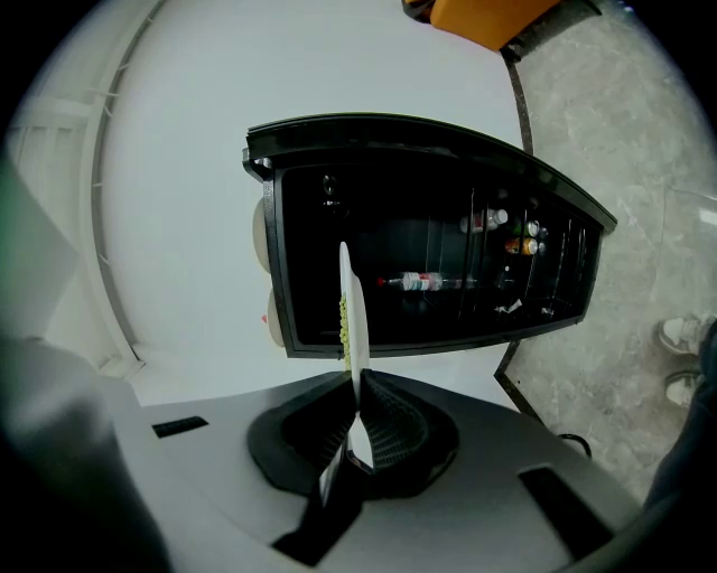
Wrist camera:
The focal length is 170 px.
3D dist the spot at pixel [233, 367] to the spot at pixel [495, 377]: 149.6 cm.
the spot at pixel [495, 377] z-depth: 77.9 cm.
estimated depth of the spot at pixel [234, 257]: 59.4 cm.
